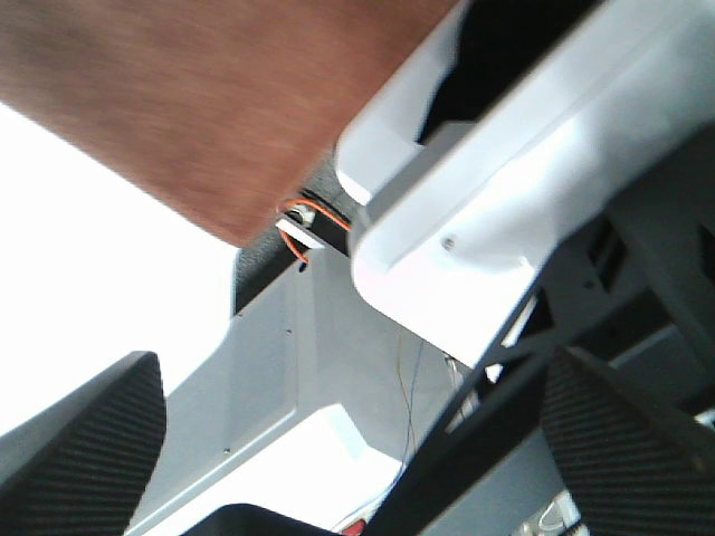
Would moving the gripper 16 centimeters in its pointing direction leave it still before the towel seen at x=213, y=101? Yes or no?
no

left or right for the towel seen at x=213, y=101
To line up with the towel seen at x=213, y=101, the gripper must shift left.

